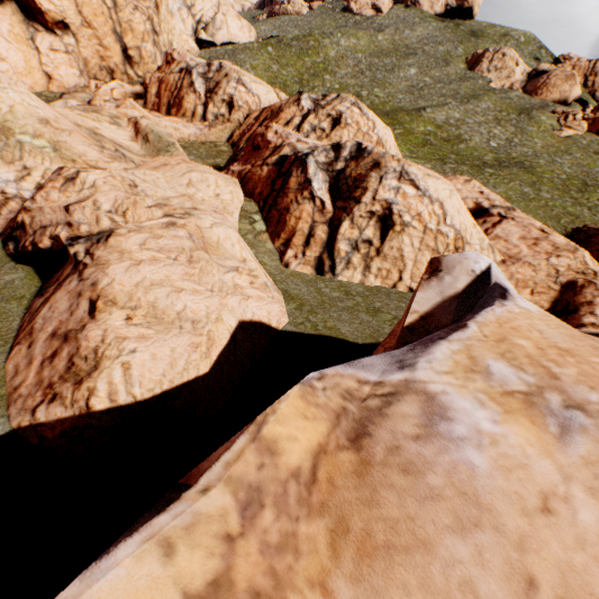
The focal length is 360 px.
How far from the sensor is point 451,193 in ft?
69.7

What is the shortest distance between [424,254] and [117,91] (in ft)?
157

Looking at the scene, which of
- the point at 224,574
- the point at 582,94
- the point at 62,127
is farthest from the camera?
the point at 582,94

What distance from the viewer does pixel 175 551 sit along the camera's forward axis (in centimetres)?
217

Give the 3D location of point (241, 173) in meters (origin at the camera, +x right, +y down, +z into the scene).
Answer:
(-3.87, -8.37, 24.74)

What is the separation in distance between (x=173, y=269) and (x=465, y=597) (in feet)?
42.3

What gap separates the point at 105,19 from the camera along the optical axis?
163 feet

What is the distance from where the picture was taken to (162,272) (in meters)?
13.2

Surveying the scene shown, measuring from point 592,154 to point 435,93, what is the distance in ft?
91.5

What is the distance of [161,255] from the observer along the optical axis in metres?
13.7

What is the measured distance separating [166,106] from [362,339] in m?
41.6

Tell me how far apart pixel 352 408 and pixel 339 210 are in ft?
54.4

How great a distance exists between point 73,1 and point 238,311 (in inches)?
2183

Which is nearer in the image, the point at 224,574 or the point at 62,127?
the point at 224,574

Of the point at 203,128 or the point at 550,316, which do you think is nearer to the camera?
the point at 550,316

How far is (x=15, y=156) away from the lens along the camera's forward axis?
1952 cm

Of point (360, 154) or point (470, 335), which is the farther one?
point (360, 154)

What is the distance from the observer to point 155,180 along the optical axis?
19708 millimetres

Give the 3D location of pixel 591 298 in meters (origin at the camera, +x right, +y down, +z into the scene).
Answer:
(14.79, -0.04, 17.77)

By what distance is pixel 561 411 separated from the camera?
4.35m

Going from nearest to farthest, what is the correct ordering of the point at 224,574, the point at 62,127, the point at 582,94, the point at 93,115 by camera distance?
the point at 224,574 < the point at 62,127 < the point at 93,115 < the point at 582,94

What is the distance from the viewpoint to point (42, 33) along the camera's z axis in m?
46.9

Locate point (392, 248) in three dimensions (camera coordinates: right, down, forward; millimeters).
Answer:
(5031, -2678, 19332)
